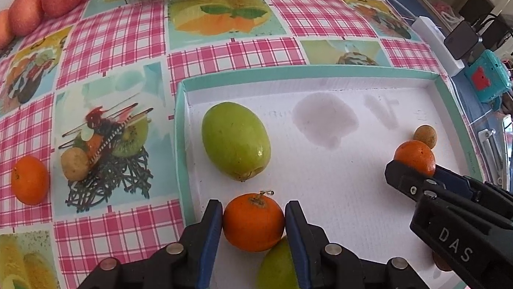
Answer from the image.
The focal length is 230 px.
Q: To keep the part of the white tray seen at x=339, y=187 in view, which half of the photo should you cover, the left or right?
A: left
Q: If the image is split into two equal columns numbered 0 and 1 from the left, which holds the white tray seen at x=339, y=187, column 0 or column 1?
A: column 1
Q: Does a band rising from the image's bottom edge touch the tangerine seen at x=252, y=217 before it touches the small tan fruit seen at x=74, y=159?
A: yes
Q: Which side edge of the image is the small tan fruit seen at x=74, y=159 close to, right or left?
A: left
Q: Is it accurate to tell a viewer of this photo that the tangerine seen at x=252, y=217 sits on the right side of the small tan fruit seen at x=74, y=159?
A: yes
